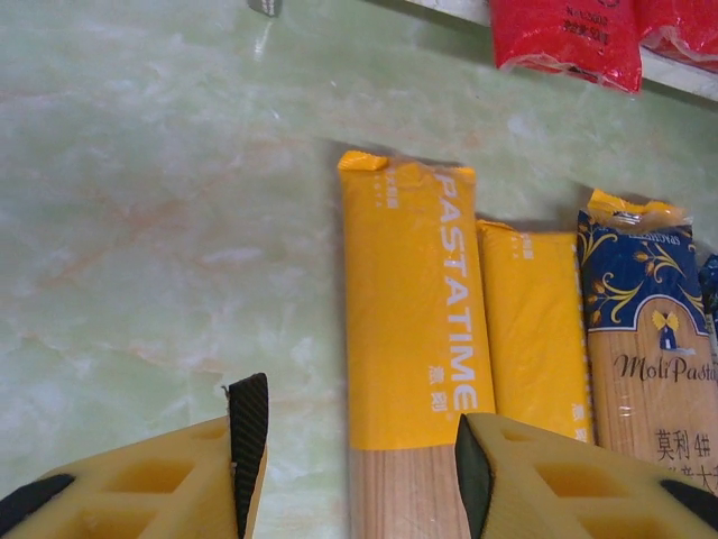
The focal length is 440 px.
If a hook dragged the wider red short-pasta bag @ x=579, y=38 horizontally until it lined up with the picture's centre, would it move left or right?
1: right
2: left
2: left
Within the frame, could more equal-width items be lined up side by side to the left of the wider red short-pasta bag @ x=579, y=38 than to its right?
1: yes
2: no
1: yes
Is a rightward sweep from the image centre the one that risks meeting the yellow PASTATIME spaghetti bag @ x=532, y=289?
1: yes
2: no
1: yes
